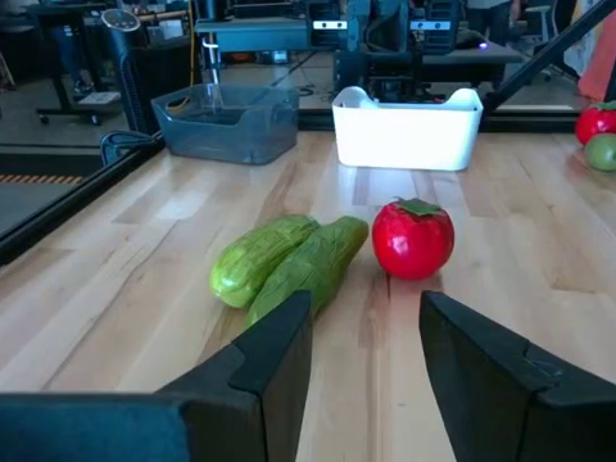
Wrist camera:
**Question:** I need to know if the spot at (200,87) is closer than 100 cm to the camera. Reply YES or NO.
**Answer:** YES

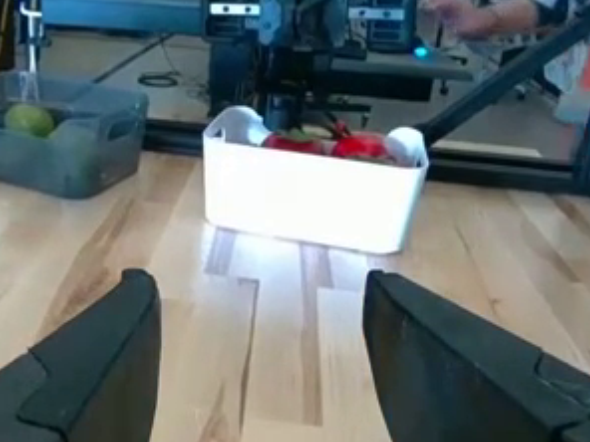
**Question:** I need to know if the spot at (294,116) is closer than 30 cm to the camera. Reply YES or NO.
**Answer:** NO

